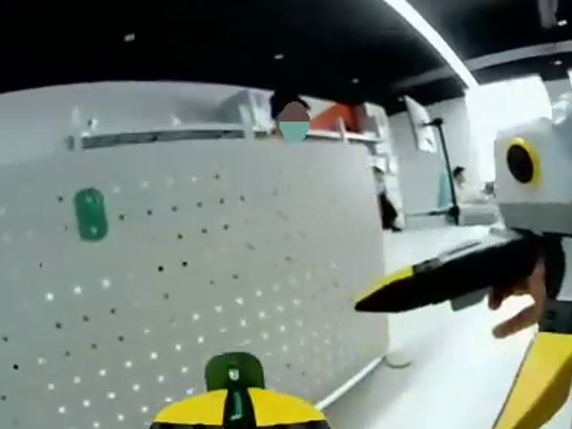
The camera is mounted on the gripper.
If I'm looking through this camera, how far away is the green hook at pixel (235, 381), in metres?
Approx. 0.108 metres
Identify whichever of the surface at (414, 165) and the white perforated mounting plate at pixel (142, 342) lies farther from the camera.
The surface at (414, 165)
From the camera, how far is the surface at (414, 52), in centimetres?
Approx. 356.2 centimetres
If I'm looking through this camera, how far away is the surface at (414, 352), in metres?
Approx. 0.491 metres
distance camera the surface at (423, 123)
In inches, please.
Approx. 78.7 inches
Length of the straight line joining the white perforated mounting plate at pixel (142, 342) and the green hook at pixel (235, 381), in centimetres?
Approx. 17.4 centimetres
